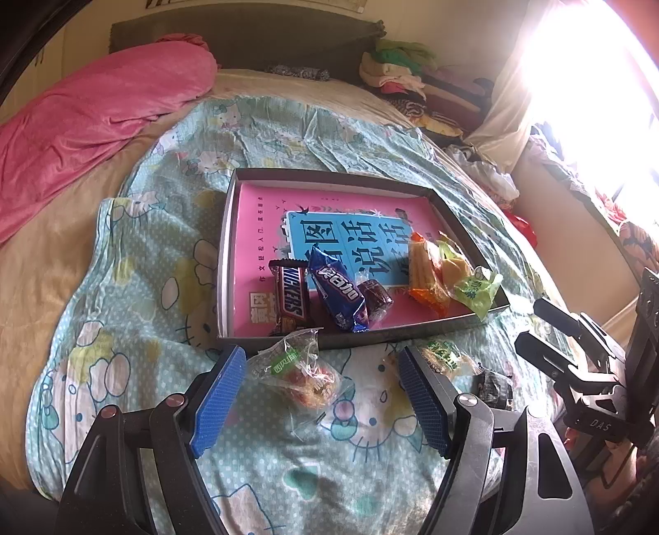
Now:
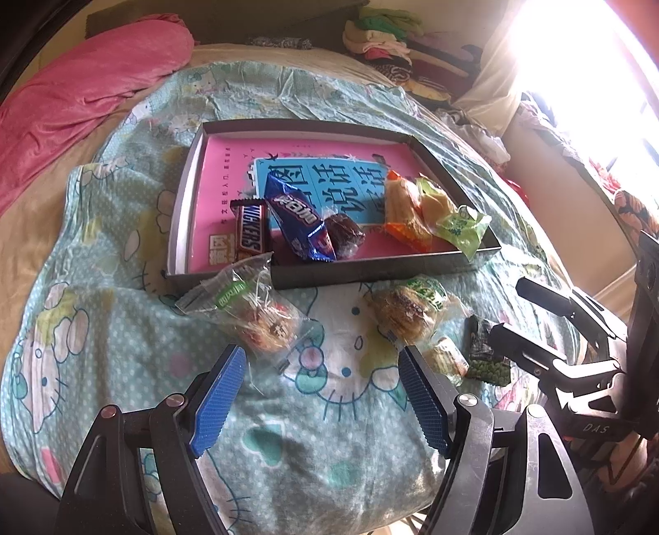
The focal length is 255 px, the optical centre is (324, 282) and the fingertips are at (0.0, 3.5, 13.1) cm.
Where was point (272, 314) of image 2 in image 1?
[320, 380]
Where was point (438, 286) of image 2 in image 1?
[453, 348]
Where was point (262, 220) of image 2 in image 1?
[302, 284]
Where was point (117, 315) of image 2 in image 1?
[164, 367]
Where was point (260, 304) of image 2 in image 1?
[311, 372]
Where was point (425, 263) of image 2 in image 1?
[442, 324]
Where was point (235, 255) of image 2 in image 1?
[278, 318]
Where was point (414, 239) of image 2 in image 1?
[434, 302]
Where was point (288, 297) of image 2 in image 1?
[326, 358]
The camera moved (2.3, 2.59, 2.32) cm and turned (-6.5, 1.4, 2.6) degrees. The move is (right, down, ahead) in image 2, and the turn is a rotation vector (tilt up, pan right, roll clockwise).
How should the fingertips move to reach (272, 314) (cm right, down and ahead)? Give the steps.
Same point in image 1: (320, 380)
Lens distortion: small
Corrected for the turn = (320, 380) rotated by (6.5, -1.4, -2.6) degrees = (318, 348)
Shift in x = 318 - 272 = 46 px
Pixels from centre = 318 - 324 = -6 px
Depth = (focal length * move right - pixels from centre * move ahead) / shift = (255 * 2.3 - (-6) * 2.32) / 46 = (586.5 - (-13.92)) / 46 = 600.42 / 46 = 13.1 cm
Right of the camera = (x - centre x) * depth / focal length = (272 - 324) * 13.1 / 255 = -2.7 cm
Down from the camera = (y - centre y) * depth / focal length = (314 - 282) * 13.1 / 255 = 1.6 cm
Offset = (right, down, depth) - fingertips = (-2.7, 1.6, 13.1) - (0.0, 3.5, 13.1) = (-2.7, -1.9, 0.0) cm
If I closed now, would that point be between the fingertips? maybe
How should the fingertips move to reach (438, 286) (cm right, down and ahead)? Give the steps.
Same point in image 1: (453, 348)
Lens distortion: too large to triangulate
Estimated depth ~ 17.9 cm
Right of the camera ~ 8.6 cm
Down from the camera ~ 0.3 cm
Offset = (right, down, depth) - fingertips = (8.6, 0.3, 17.9) - (0.0, 3.5, 13.1) = (8.6, -3.2, 4.8) cm
If I closed now, would that point be between the fingertips? no
